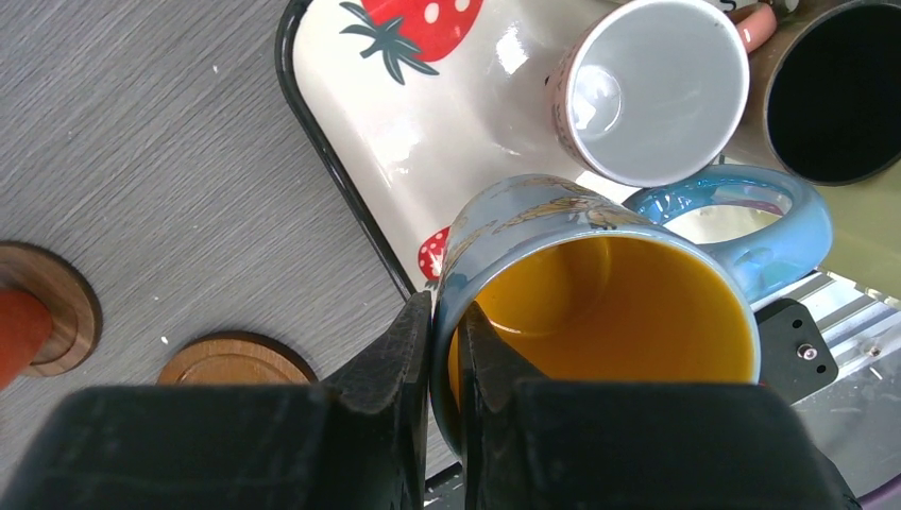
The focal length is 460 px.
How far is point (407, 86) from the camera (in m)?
0.249
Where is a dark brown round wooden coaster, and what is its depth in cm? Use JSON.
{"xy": [35, 273], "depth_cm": 27.4}
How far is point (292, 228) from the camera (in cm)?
27.6
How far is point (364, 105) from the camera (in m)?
0.250
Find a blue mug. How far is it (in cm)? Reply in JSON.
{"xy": [614, 302], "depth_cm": 18.1}
